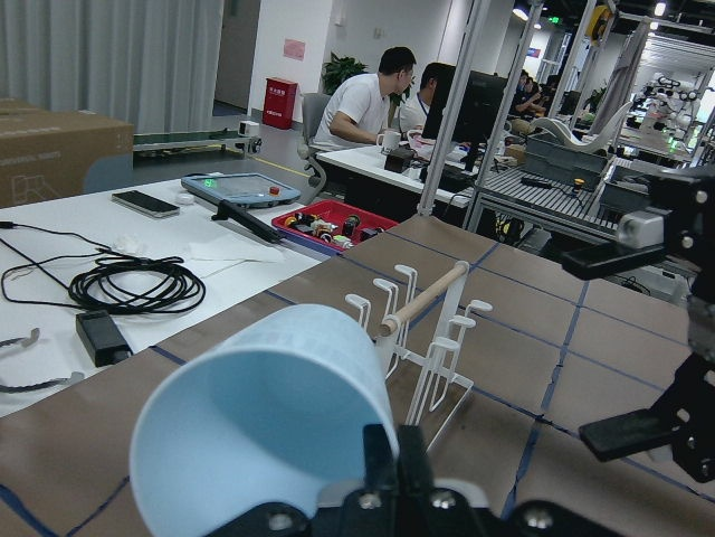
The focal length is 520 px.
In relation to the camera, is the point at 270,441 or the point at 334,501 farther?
the point at 270,441

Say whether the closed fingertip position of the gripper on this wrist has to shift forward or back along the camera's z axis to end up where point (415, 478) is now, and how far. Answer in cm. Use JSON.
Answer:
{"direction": "back", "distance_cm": 3.4}

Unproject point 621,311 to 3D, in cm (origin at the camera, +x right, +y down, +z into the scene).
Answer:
(57.0, 8.9, 113.0)

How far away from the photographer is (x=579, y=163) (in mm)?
2320

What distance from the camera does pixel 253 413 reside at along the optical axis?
0.202m

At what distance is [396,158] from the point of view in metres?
2.182

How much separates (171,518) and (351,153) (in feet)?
7.451

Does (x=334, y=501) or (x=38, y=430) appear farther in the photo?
(x=38, y=430)

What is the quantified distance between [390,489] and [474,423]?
0.591m

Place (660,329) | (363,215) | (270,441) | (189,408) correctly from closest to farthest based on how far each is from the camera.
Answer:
1. (189,408)
2. (270,441)
3. (660,329)
4. (363,215)

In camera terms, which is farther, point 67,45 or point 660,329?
point 67,45

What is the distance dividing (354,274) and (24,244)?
0.647 meters

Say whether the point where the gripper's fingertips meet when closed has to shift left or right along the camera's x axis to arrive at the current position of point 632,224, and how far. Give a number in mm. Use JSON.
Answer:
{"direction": "right", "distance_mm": 105}

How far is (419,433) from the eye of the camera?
0.495 ft

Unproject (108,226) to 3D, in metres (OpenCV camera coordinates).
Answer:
(-0.561, -0.099, 1.157)

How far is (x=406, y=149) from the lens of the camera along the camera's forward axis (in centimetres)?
231.1

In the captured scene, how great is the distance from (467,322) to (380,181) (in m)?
1.622

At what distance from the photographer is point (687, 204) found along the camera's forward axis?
0.217 m

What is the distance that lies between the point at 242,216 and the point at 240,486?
1159 mm

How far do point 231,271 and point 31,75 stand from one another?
9.900 feet

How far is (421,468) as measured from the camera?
13.1 centimetres

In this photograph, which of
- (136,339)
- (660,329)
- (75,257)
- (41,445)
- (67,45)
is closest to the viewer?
(41,445)

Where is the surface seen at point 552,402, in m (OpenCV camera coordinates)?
(0.282, 0.193, 0.760)

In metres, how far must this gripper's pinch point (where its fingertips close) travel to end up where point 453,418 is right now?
0.545

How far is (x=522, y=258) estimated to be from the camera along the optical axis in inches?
51.73

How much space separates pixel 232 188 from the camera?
1452 mm

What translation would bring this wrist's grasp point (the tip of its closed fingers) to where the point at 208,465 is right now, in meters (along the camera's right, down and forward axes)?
(-0.063, 0.008, 0.013)
